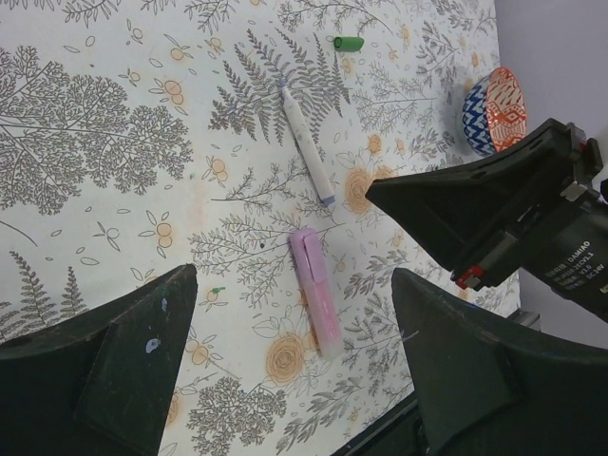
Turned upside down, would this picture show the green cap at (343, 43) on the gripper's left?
Yes
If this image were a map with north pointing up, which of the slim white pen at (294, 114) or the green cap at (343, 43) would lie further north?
The green cap
